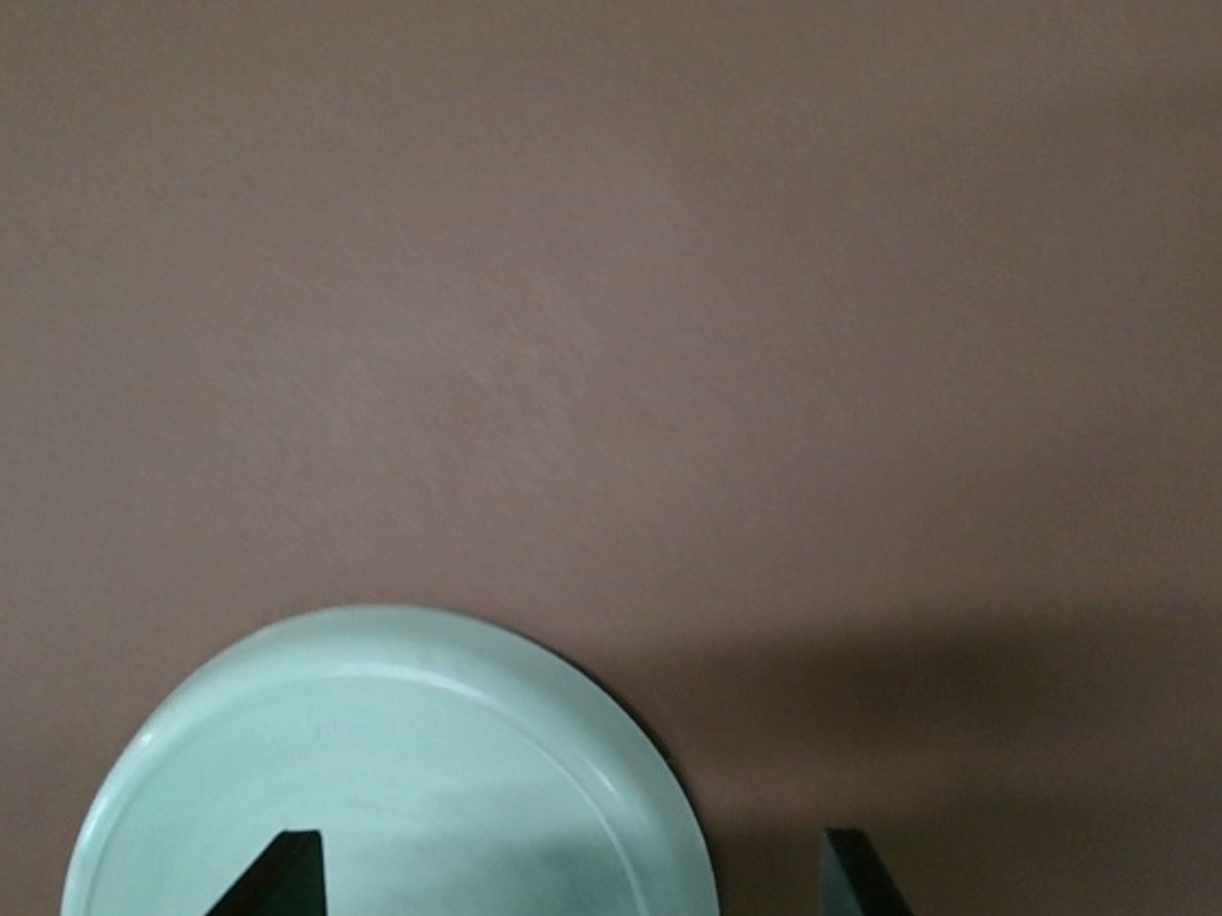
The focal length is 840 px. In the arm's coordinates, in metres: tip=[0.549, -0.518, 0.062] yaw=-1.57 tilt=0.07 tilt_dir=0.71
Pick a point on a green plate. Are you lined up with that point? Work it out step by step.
Green plate: pixel (391, 825)
Spot straight below the gripper: (593, 773)
Error right in the picture ≈ -0.054 m
Error up in the picture ≈ -0.016 m
Picture right, in the arm's axes = (cos(yaw), sin(yaw)) = (cos(-1.57), sin(-1.57)) = (0.001, -1.000)
Picture up, in the arm's axes = (-sin(yaw), cos(yaw)) = (1.000, 0.001)
Move = error right × picture right + error up × picture up = -0.054 × (0.001, -1.000) + (-0.016) × (1.000, 0.001) = (-0.016, 0.054) m
Goal = tip + move = (0.549, -0.518) + (-0.016, 0.054) = (0.533, -0.464) m
Distance to move = √((-0.016)² + 0.054²) = 0.056 m
Lined up (within 0.02 m)? 0.056 ≥ 0.02, so no
